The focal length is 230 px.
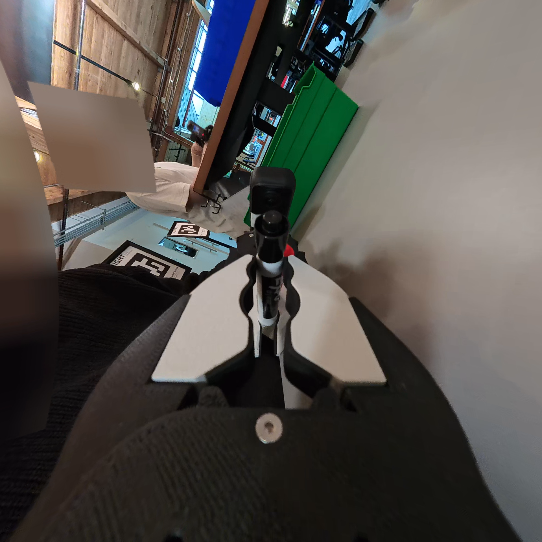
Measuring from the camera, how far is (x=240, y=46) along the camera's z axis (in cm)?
61.8

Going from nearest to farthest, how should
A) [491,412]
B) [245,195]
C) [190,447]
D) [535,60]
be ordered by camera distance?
[190,447], [491,412], [535,60], [245,195]

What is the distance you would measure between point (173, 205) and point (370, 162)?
999 millimetres

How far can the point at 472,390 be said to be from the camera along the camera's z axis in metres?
0.108

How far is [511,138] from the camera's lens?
0.136m

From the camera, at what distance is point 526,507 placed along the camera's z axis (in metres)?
0.082

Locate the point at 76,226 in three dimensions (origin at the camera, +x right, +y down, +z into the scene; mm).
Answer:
(-3146, -715, 3681)

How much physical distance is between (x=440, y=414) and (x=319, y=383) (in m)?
0.030

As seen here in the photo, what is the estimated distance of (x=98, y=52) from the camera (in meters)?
3.382

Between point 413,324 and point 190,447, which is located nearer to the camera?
point 190,447

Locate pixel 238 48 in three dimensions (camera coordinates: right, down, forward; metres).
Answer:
(-0.093, -0.645, 0.660)

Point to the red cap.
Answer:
(288, 250)

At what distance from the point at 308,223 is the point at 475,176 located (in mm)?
269

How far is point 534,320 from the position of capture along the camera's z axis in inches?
3.87

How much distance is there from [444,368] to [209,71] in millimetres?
910

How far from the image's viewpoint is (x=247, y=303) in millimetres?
100

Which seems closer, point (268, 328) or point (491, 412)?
point (491, 412)

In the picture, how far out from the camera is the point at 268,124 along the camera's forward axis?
5.321 feet

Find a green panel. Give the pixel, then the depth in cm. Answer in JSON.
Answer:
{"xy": [308, 141], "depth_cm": 40.6}

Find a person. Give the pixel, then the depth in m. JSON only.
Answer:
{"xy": [173, 190], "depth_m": 1.064}

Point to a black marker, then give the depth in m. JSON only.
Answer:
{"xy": [268, 278], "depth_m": 0.136}
